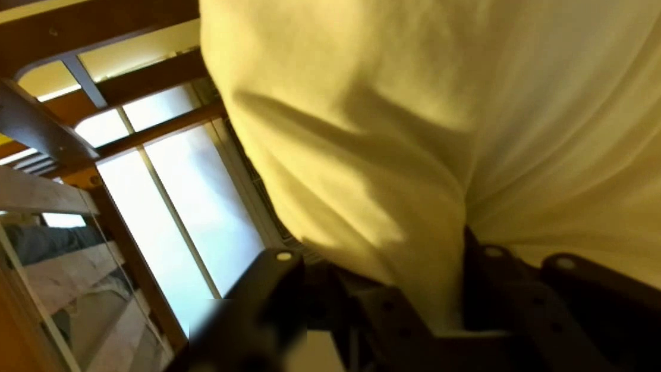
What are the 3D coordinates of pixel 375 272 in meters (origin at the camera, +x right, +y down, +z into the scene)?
(0.013, 0.024, 0.122)

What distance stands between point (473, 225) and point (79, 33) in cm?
71.1

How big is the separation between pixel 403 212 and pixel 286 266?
0.113 feet

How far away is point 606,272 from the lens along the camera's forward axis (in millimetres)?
113

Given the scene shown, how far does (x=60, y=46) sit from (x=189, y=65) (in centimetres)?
41.0

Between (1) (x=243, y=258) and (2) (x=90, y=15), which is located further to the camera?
(1) (x=243, y=258)

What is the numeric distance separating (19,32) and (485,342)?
2.529ft

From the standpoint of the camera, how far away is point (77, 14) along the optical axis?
660mm

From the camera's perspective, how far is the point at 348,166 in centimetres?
11.4

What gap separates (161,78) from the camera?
3.413 feet

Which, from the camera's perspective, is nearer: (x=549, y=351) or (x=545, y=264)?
(x=549, y=351)

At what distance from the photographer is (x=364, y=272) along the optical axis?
123mm

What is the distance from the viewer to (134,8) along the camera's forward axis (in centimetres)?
68.2

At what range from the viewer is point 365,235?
0.383ft

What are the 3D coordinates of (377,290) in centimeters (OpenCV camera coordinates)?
(1.2, 2.6, 10.8)

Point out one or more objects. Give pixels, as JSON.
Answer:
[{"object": "pillow", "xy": [373, 85]}]

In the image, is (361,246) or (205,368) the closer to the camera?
(205,368)

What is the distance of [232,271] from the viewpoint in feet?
4.774
